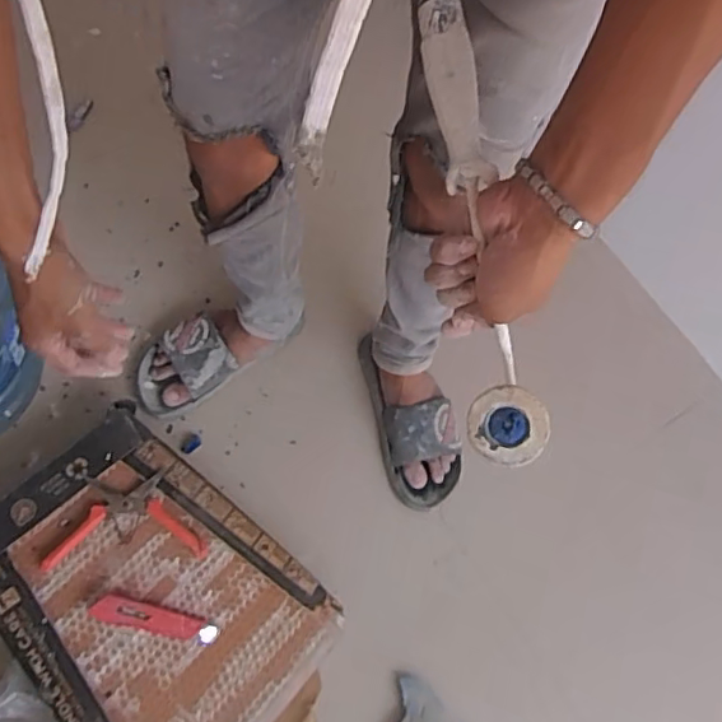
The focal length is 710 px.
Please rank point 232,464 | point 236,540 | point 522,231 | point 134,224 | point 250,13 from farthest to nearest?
point 134,224 → point 232,464 → point 236,540 → point 250,13 → point 522,231

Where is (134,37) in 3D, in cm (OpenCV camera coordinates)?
(-38.8, -55.3, 117.8)

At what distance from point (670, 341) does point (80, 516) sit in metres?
0.974

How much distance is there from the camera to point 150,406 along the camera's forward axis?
1.007 metres

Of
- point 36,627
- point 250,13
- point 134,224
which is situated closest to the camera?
point 250,13

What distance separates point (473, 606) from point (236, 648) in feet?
1.148

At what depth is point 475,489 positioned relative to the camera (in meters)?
1.070

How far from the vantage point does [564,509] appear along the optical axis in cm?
114.6

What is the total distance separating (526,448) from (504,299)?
160 millimetres

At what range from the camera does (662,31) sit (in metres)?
0.363

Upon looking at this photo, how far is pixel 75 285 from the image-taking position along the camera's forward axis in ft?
1.675

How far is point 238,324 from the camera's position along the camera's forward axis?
3.372 feet

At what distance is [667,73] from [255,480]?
784 millimetres

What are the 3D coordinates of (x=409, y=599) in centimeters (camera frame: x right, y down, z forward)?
(6.7, 33.5, 103.0)

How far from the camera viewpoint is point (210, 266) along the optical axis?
3.716 ft

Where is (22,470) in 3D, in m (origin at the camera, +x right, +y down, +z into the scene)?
(-0.455, 0.147, 0.946)

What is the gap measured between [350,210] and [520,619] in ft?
2.154

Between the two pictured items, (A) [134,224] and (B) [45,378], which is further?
(A) [134,224]

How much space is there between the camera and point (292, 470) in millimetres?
1044

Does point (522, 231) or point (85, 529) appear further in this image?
point (85, 529)

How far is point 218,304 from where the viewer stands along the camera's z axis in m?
1.125

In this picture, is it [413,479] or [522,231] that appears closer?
[522,231]

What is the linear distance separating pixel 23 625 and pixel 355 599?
17.13 inches
